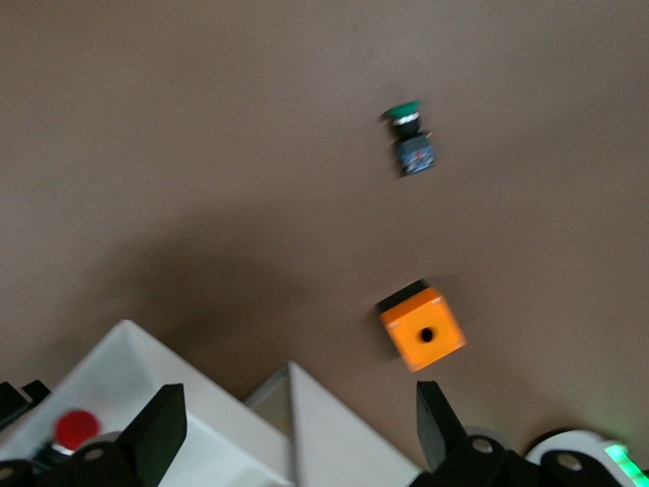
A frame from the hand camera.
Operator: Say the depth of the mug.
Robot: mug not visible
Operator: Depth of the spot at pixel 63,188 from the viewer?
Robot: roughly 449 mm
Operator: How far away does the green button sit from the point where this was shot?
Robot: roughly 456 mm
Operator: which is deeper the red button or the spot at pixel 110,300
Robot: the spot at pixel 110,300
